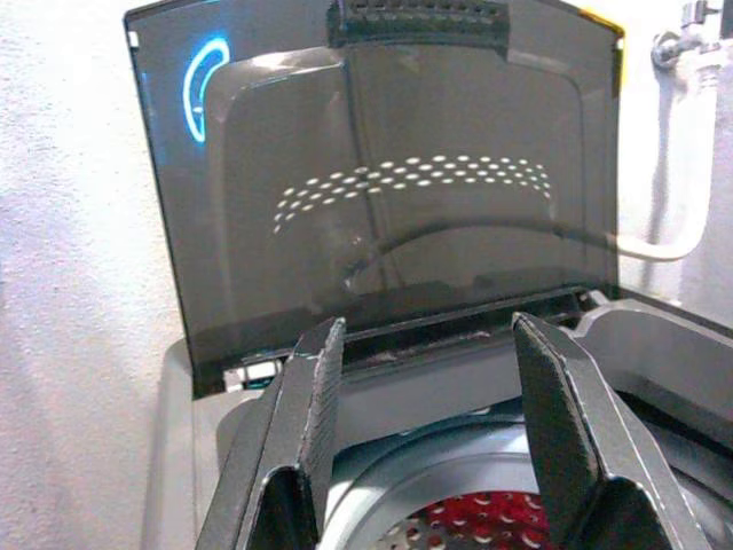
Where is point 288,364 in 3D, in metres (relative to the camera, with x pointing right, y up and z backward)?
(-0.015, -0.018, -0.087)

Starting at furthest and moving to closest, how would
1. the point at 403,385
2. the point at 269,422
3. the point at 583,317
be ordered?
the point at 583,317 > the point at 403,385 > the point at 269,422

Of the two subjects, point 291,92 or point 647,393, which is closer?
point 291,92

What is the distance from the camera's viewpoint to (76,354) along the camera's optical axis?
478 millimetres

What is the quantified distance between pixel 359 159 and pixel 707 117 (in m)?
0.620

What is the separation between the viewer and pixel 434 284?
43.4 cm

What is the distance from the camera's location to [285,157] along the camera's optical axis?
14.07 inches

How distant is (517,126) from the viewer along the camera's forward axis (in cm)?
42.4

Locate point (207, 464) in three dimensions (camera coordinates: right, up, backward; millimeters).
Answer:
(-95, -116, -272)

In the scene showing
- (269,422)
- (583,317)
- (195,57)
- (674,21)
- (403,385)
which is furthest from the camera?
(674,21)

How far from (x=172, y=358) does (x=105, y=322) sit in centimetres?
16.0

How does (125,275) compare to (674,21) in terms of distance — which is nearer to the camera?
(125,275)

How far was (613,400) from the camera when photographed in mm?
76

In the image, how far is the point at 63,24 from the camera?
42.0 centimetres

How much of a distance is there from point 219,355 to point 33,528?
0.900 ft

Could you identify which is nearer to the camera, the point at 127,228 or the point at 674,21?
the point at 127,228

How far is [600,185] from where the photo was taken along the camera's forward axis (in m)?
0.471

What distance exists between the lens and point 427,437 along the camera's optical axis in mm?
510

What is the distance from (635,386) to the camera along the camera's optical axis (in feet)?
1.497

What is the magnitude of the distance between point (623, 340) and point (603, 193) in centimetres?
15.0

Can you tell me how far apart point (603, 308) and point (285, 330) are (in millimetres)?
312

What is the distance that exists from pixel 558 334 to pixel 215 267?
0.305 metres

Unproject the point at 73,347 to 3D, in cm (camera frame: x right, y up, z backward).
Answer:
(-30.6, -8.2, -47.6)
